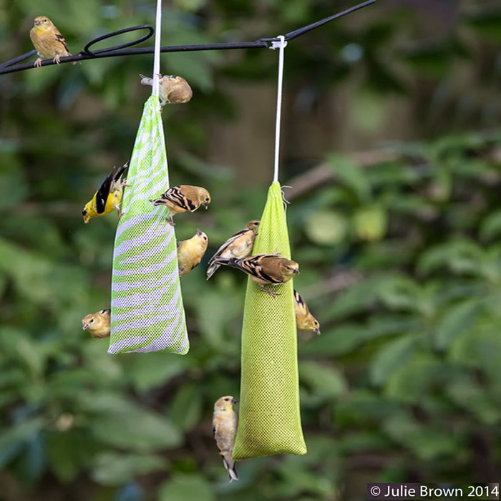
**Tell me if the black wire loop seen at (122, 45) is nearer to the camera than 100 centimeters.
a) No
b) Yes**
a)

